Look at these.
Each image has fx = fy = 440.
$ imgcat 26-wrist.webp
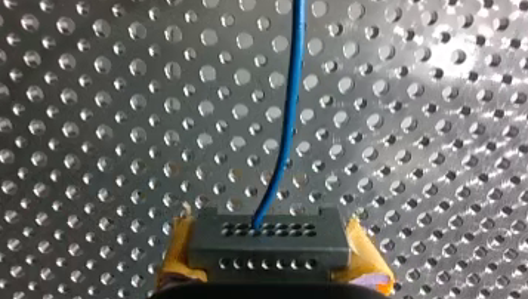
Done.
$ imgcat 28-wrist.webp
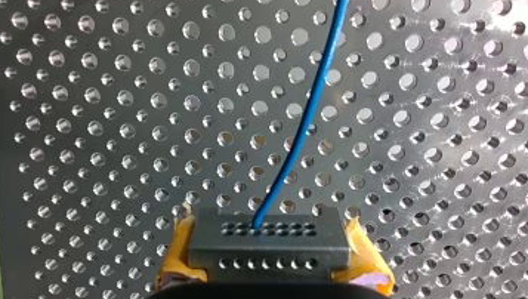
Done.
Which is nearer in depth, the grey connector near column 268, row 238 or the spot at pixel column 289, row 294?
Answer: The spot at pixel column 289, row 294.
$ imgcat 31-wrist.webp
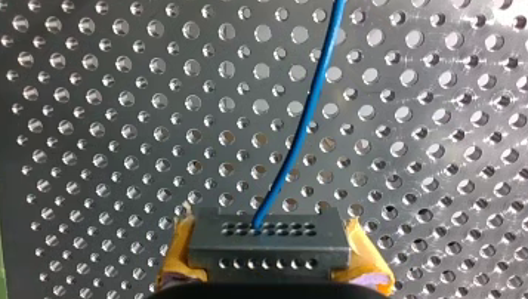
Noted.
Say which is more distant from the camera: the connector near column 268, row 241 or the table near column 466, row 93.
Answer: The table.
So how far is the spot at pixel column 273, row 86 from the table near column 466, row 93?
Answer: 0.105m.
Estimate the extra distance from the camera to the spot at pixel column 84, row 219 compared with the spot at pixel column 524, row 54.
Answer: 0.058m.
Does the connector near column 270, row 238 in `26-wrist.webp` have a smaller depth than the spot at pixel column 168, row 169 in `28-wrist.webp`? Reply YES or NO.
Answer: YES.
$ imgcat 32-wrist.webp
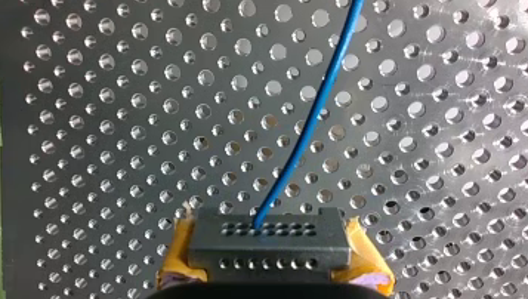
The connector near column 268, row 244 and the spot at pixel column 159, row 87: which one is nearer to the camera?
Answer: The connector near column 268, row 244.
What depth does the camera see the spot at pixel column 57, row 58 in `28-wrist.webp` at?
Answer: 0.262m.
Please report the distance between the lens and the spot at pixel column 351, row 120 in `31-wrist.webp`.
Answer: 0.254m.
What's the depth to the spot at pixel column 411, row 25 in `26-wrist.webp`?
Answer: 0.251m.
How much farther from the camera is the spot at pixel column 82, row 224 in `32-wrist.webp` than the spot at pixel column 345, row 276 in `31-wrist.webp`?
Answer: 0.192m.
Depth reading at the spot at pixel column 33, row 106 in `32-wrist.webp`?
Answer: 0.282m.
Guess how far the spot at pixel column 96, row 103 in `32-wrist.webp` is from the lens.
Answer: 0.274m.
